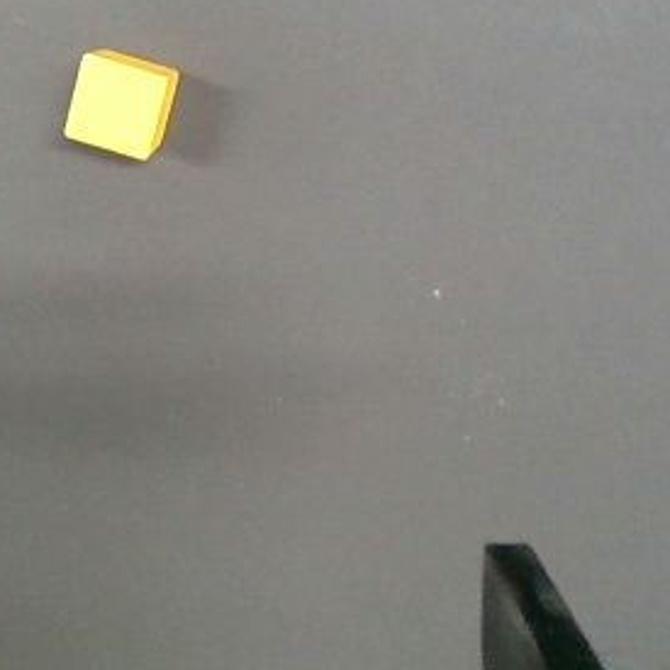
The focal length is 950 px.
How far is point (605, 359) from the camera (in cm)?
60.5
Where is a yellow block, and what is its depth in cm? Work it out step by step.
Position in the image: (123, 101)
Edges: (73, 90), (166, 116)
Size in the image = √((166 - 73)² + (116 - 90)²) = 97 px
Real size ≈ 5.5 cm
Distance from the camera = focal length · real size / size in the image = 950 · 5.5 / 97 = 53.9 cm
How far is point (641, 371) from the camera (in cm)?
60.5
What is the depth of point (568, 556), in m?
0.64
